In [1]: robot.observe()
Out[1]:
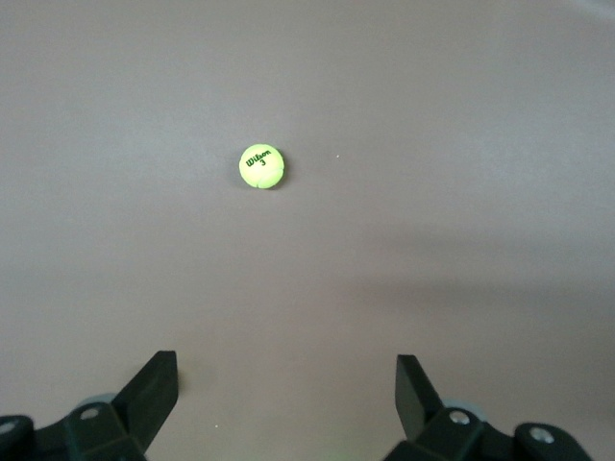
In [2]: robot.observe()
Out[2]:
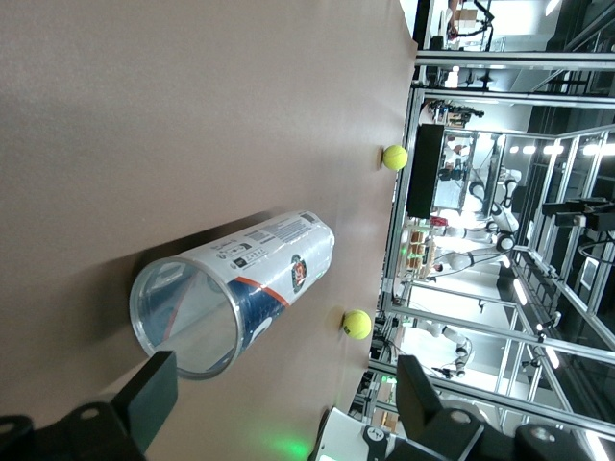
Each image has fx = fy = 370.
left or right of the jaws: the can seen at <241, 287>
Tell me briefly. Left.
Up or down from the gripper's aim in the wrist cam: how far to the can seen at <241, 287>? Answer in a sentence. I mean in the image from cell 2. That's 1.0 inches up, gripper frame.
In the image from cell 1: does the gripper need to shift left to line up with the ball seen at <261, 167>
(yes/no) Yes
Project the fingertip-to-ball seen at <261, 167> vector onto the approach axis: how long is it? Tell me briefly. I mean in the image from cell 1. 16.1 inches more.
